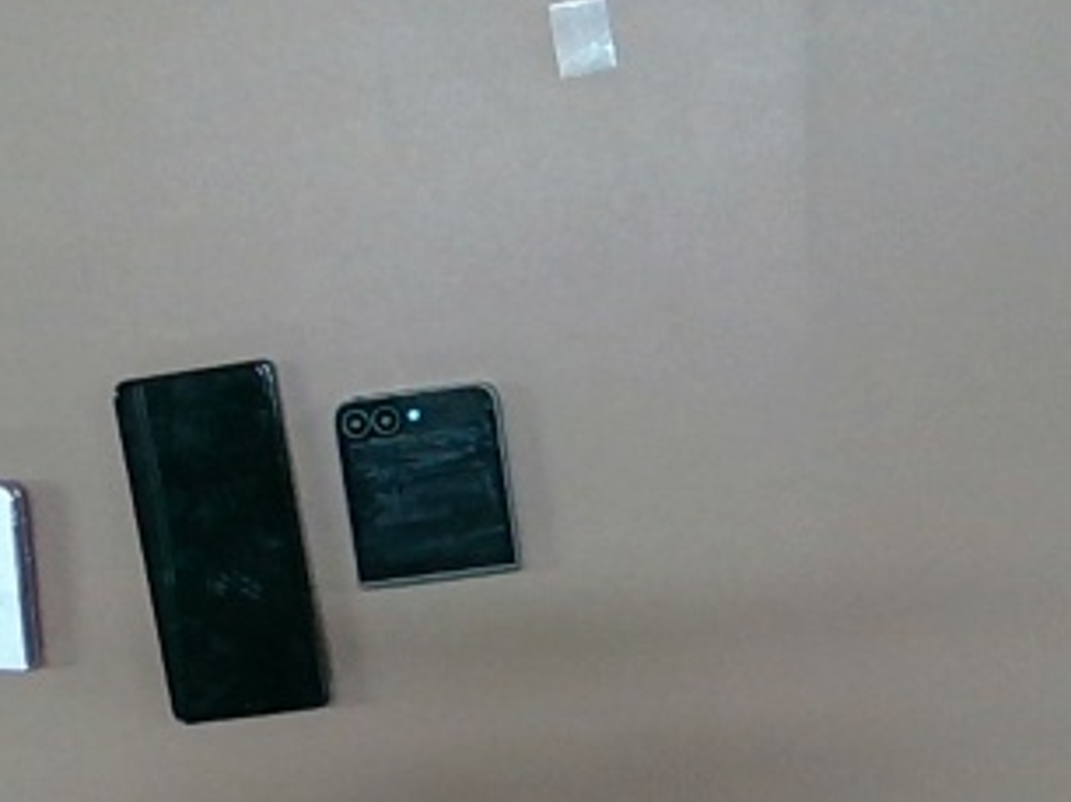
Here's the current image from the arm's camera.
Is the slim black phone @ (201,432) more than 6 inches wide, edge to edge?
nope
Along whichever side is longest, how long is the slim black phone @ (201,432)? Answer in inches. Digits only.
6.1
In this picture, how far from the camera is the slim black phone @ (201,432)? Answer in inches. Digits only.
23.4
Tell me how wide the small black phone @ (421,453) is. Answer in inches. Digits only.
2.8
